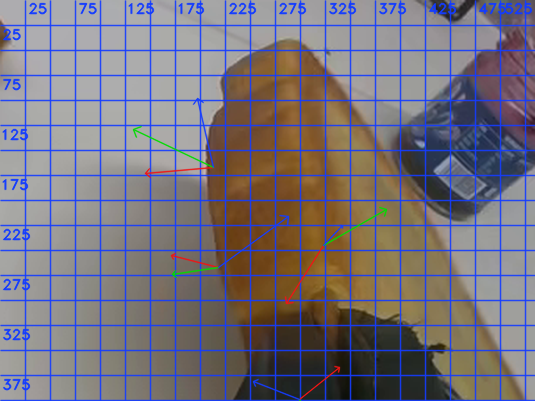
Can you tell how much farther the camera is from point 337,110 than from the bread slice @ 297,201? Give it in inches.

roughly 2.0 inches

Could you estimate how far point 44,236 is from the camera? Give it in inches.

roughly 7.2 inches

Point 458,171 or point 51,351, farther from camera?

point 458,171

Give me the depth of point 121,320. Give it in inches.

roughly 7.1 inches

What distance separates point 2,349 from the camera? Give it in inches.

roughly 6.1 inches

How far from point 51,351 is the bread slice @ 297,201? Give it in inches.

roughly 3.2 inches

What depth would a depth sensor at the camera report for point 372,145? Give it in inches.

roughly 7.4 inches

